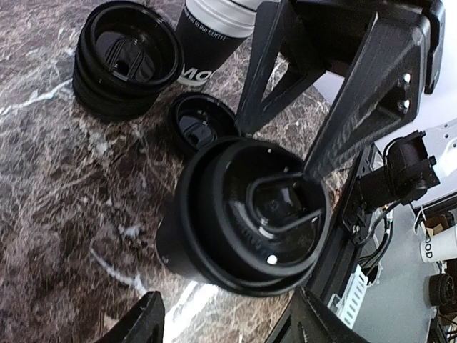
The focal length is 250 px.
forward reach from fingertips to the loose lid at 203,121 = 20.7 cm.
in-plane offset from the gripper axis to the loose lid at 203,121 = 2.4 cm to the left, then 2.9 cm up.
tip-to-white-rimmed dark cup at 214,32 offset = 1.1 cm to the left, then 12.5 cm up, then 18.4 cm forward.
